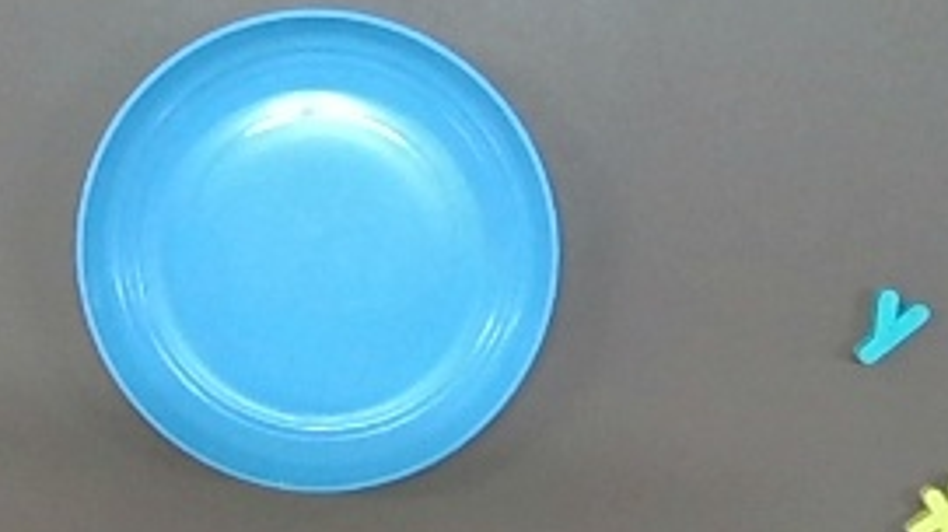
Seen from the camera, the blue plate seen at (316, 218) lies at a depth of 57 cm.
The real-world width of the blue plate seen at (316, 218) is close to 20 cm.
